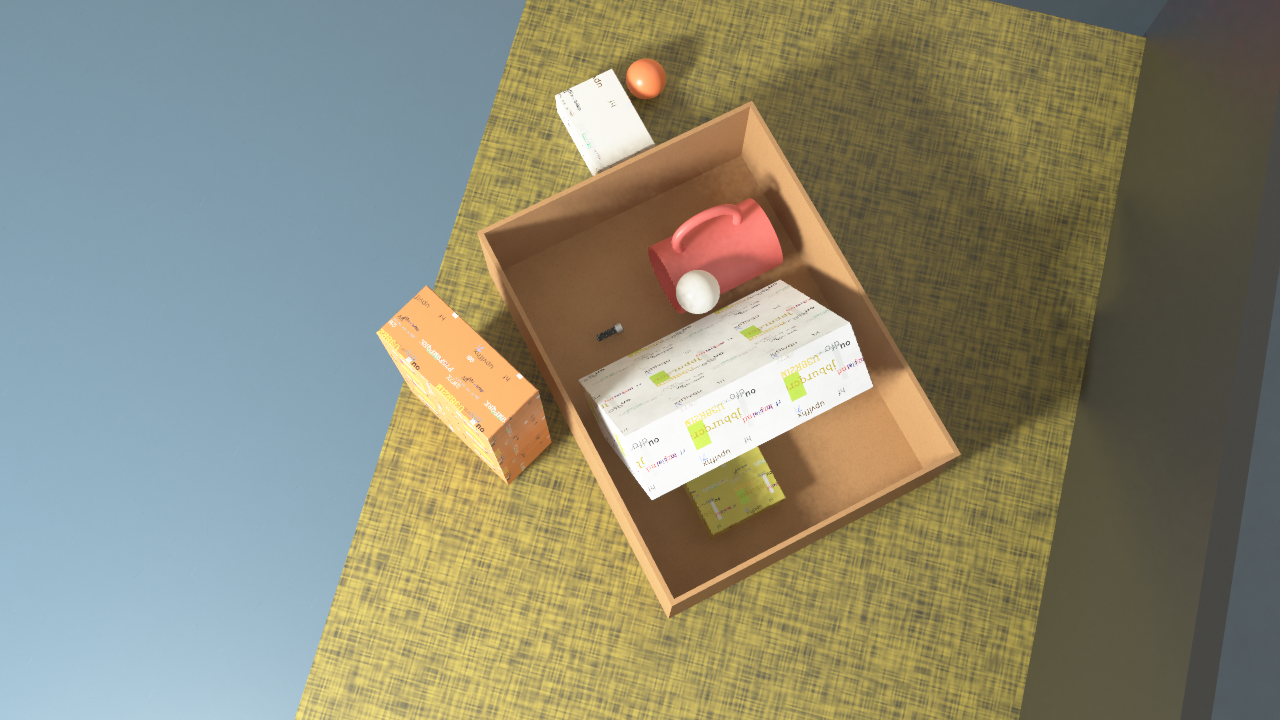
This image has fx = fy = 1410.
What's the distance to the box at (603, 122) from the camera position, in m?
1.47 metres.
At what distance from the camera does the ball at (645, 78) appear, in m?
1.48 metres.
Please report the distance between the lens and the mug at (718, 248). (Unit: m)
1.39 metres.
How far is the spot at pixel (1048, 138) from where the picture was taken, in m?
1.51 metres.
